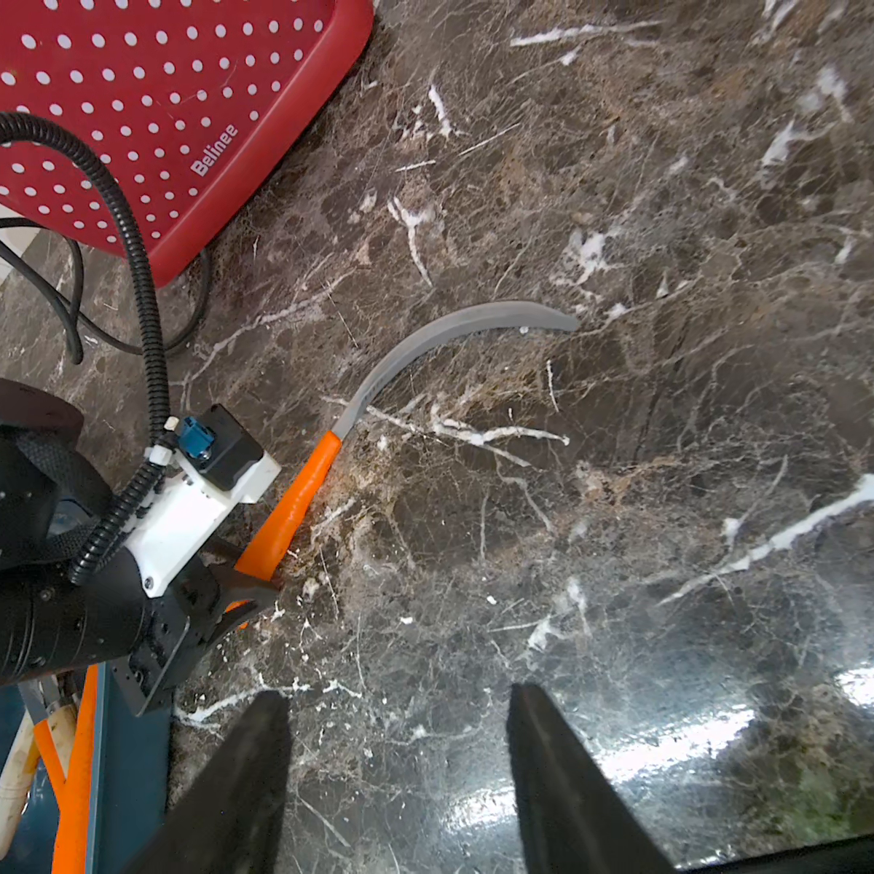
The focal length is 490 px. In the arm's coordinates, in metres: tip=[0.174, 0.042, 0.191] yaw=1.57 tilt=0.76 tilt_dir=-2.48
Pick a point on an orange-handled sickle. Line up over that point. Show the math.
Orange-handled sickle: at (510, 314)
Spot straight below the gripper: (582, 578)
Gap right in the picture ≈ -0.035 m
Gap up in the picture ≈ 0.138 m
Picture right, in the arm's axes = (cos(yaw), sin(yaw)) = (cos(1.57), sin(1.57)) = (0.001, 1.000)
Picture up, in the arm's axes = (-sin(yaw), cos(yaw)) = (-1.000, 0.001)
Move = gap right × picture right + gap up × picture up = -0.035 × (0.001, 1.000) + 0.138 × (-1.000, 0.001) = (-0.138, -0.035) m
New position = tip + move = (0.174, 0.042) + (-0.138, -0.035) = (0.036, 0.007) m
Length of the move = √((-0.138)² + (-0.035)²) = 0.142 m
Lined up before moving (within 0.02 m)? 0.142 ≥ 0.02, so no
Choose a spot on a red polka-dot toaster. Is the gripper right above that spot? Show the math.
Red polka-dot toaster: at (190, 86)
Spot straight below the gripper: (582, 578)
Gap right in the picture ≈ -0.214 m
Gap up in the picture ≈ 0.280 m
Picture right, in the arm's axes = (cos(yaw), sin(yaw)) = (cos(1.57), sin(1.57)) = (0.001, 1.000)
Picture up, in the arm's axes = (-sin(yaw), cos(yaw)) = (-1.000, 0.001)
Move = gap right × picture right + gap up × picture up = -0.214 × (0.001, 1.000) + 0.280 × (-1.000, 0.001) = (-0.280, -0.214) m
New position = tip + move = (0.174, 0.042) + (-0.280, -0.214) = (-0.106, -0.172) m
Length of the move = √((-0.280)² + (-0.214)²) = 0.352 m
Lined up (within 0.02 m)? 0.352 ≥ 0.02, so no
